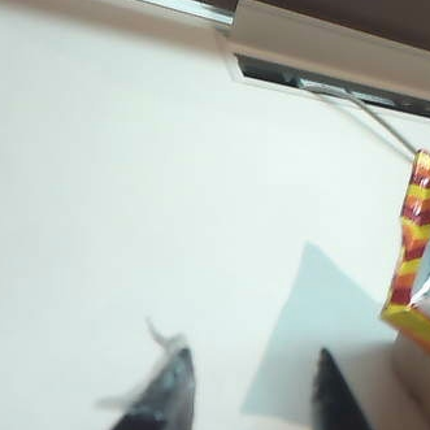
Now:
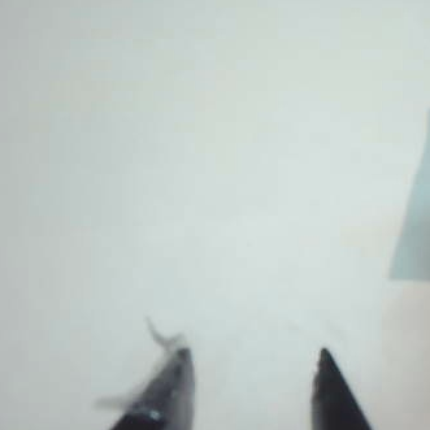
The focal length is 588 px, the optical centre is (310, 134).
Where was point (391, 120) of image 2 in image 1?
[270, 251]
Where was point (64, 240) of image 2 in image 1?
out of view
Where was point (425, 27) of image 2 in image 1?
[315, 161]
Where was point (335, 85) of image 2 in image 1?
[226, 208]
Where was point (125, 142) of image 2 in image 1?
[15, 245]
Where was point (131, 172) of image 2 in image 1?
[16, 278]
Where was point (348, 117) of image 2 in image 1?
[232, 244]
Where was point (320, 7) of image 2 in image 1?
[225, 126]
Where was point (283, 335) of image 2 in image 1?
out of view
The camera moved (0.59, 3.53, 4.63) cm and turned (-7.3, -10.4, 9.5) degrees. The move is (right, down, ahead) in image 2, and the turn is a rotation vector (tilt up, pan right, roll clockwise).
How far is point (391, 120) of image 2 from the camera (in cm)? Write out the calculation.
In image 1: (270, 251)
Lens distortion: small
Corrected for the turn = (270, 251) rotated by (7.3, 10.4, -9.5) degrees = (390, 171)
Shift in y = 171 - 120 = 51 px
Pixels from centre = 171 - 134 = 37 px
Depth = (focal length · move down - pixels from centre · move ahead) / shift = (588 · 3.53 - 37 · 4.63) / 51 = (2075.64 - 171.31) / 51 = 1904.33 / 51 = 37.3 cm
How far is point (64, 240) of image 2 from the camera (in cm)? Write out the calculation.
In image 1: out of view, so can't triangulate
Depth ≈ 25.8 cm
